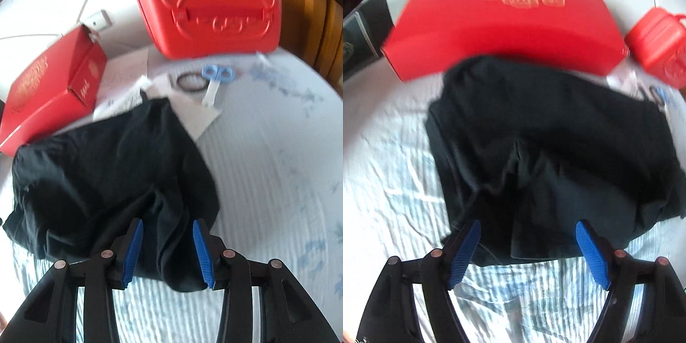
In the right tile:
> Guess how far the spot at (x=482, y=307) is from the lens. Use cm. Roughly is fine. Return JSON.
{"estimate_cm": 15}
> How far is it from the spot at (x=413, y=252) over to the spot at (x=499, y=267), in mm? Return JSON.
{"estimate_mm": 111}
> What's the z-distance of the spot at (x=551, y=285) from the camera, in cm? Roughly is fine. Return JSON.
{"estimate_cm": 17}
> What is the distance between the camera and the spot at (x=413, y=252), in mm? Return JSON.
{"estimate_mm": 153}
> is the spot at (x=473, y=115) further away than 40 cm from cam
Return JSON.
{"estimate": false}
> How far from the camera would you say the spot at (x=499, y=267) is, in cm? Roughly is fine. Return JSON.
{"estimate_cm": 16}
